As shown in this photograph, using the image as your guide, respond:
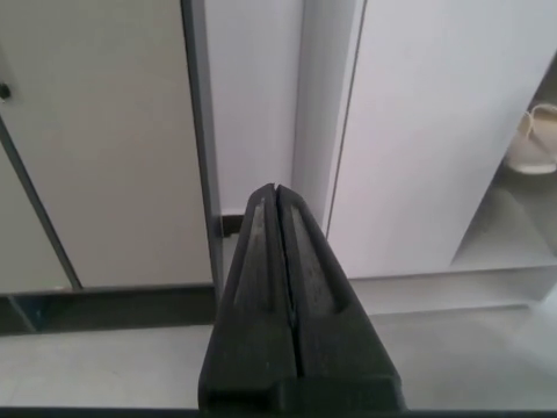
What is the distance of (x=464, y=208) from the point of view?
2.012 feet

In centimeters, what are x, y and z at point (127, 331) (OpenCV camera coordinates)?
(-30.0, 24.2, 72.6)

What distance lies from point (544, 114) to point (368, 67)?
1.394ft

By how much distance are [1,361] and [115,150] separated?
0.521m

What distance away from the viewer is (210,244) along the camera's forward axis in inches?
23.26

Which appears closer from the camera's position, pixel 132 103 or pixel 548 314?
pixel 132 103

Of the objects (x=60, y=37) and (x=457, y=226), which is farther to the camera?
(x=457, y=226)

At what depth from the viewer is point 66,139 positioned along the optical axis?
449mm

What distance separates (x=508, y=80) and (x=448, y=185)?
15.5 cm

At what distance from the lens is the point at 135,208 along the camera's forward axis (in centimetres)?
52.7

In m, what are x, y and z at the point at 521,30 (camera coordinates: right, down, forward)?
(0.265, -0.196, 0.444)

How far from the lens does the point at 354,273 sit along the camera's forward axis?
2.276 ft

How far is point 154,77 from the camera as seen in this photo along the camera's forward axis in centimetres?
41.2

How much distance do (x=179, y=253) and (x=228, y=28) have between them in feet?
1.278

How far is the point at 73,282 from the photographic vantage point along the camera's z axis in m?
0.615

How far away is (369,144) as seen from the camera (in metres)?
0.509

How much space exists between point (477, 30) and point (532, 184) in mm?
489

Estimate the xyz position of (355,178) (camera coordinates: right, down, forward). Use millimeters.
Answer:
(105, -43, 543)

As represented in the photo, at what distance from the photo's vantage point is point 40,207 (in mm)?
508

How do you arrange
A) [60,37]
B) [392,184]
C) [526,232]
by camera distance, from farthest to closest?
[526,232], [392,184], [60,37]

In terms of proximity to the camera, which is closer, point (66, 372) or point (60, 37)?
point (60, 37)

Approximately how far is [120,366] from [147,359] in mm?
51

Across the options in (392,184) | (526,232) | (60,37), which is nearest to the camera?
(60,37)
